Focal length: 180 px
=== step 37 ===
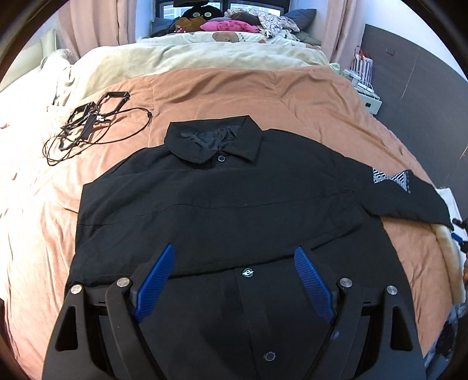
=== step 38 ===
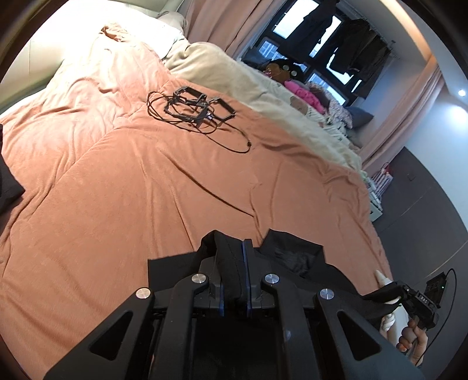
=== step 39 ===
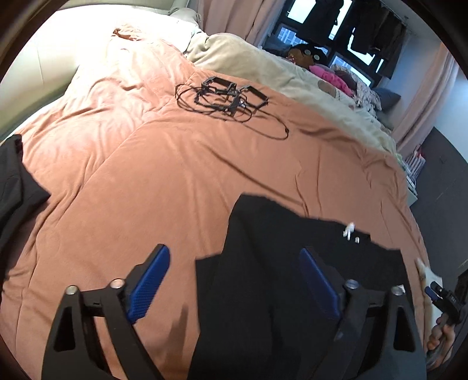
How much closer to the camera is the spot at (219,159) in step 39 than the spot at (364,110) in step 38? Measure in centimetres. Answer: 131.0 cm
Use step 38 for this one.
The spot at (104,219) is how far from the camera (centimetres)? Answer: 22.1 cm
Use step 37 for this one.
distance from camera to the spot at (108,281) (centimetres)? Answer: 16.4 cm
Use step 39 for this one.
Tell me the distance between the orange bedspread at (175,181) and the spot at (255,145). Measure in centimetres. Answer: 24.0 cm
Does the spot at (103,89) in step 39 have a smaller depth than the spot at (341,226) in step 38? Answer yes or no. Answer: Yes
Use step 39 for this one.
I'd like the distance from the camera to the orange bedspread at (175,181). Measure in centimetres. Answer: 28.9 cm
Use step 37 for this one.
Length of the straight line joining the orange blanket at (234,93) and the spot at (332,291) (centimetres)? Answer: 56.0 cm
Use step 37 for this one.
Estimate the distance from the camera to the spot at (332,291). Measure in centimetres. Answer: 6.4 cm
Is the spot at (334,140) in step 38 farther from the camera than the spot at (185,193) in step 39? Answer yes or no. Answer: Yes
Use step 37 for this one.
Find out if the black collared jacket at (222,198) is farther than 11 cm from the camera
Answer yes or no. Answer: Yes
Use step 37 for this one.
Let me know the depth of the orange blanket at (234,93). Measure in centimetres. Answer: 48.8 cm
